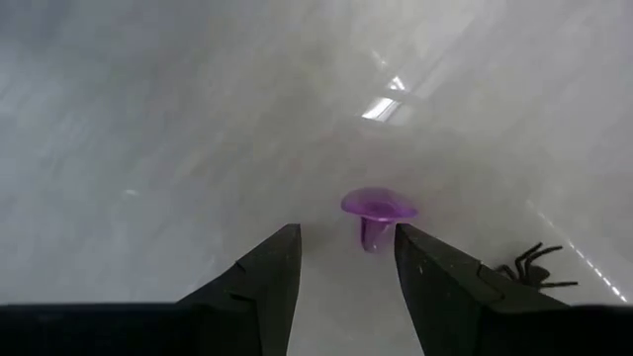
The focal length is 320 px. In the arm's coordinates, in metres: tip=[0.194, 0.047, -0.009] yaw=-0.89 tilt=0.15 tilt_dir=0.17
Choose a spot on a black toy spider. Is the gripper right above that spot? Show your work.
Black toy spider: at (531, 267)
Spot straight below the gripper: (348, 237)
Offset right in the image ≈ 0.068 m
Offset up in the image ≈ -0.014 m
Image right, in the arm's axes = (cos(yaw), sin(yaw)) = (cos(-0.89), sin(-0.89)) = (0.629, -0.777)
Image up, in the arm's axes = (-sin(yaw), cos(yaw)) = (0.777, 0.629)
Move = offset right · image right + offset up · image up = 0.068 · (0.629, -0.777) + (-0.014) · (0.777, 0.629) = (0.032, -0.062) m
New position = tip + move = (0.194, 0.047) + (0.032, -0.062) = (0.226, -0.015) m
Length of the move = √(0.032² + (-0.062)²) = 0.070 m
Lined up (within 0.02 m)? 0.070 ≥ 0.02, so no
